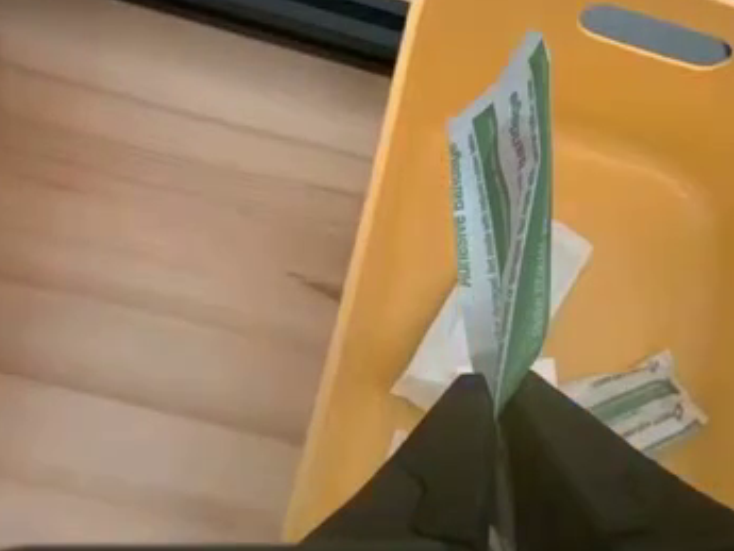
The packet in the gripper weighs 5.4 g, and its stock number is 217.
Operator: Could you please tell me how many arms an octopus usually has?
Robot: Eight arms.
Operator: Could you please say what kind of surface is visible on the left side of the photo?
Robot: A light, wood-grain surface.
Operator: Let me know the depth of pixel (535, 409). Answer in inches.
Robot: 3.4
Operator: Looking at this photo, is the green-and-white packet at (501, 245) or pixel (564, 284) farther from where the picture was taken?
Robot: pixel (564, 284)
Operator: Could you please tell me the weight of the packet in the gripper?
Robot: 5.4 g.
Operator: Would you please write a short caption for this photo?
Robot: A dark gripper holds a wrapped adhesive bandage above a yellow-orange tray with more packets in it.
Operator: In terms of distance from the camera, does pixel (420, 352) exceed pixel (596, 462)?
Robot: Yes.
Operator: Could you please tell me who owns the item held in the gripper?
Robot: Sorry, the photo can't show that.
